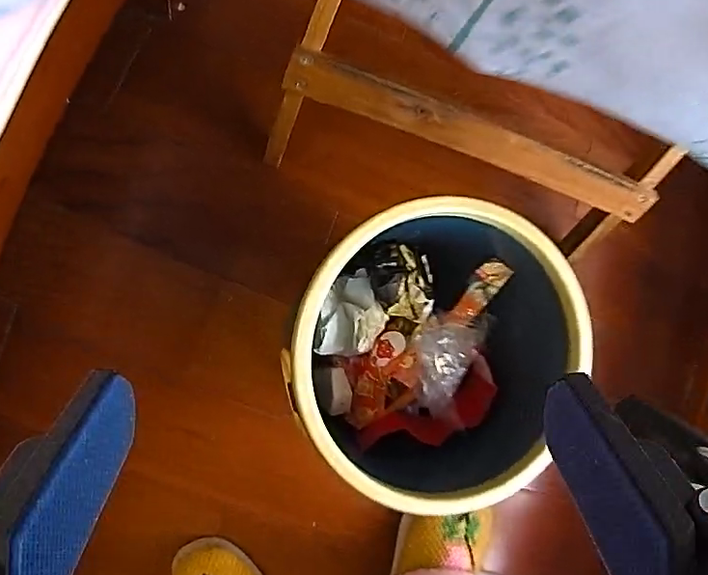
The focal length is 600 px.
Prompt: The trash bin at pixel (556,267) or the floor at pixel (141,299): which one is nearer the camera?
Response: the trash bin

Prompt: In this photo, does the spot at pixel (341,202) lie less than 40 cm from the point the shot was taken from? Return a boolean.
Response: false

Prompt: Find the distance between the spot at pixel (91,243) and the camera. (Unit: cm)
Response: ~58.3 cm

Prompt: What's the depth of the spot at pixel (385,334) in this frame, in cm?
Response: ~52.5 cm

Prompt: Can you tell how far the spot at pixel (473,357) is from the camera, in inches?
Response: ~20.4 in

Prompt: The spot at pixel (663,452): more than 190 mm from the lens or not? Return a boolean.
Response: false

